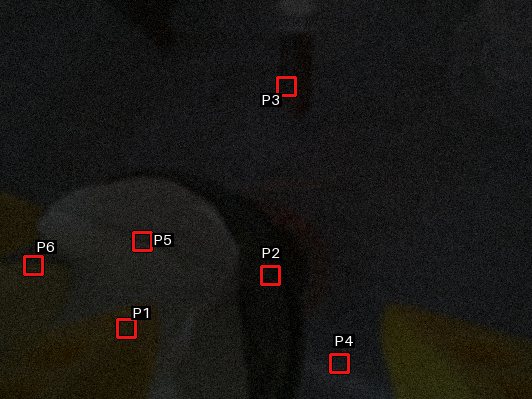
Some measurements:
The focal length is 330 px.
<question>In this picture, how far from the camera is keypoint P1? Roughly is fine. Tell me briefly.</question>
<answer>The depth is 74 mm.</answer>
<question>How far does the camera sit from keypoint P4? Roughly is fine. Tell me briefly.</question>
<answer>Maybe 248 mm.</answer>
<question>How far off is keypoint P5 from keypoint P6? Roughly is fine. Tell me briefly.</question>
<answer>Approximately 38 mm.</answer>
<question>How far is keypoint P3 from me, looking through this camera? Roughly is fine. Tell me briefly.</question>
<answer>221 mm.</answer>
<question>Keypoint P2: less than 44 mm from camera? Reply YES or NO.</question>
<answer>NO</answer>
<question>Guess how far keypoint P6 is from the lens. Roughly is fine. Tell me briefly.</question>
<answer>Roughly 109 mm.</answer>
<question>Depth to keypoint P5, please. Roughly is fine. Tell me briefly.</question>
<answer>That's 109 mm.</answer>
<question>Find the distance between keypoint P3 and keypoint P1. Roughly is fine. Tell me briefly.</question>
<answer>Somewhere around 186 mm.</answer>
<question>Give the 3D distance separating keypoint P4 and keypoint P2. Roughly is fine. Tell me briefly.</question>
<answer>I'd say 191 mm.</answer>
